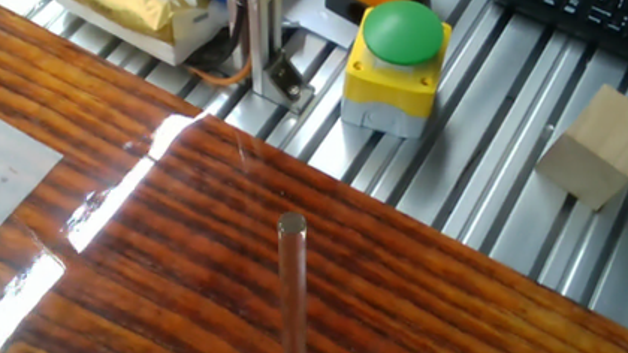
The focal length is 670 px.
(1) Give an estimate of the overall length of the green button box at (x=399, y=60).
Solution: 10.3 centimetres
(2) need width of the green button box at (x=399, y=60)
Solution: 7.2 centimetres
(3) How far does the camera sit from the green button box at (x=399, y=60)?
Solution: 49.3 centimetres
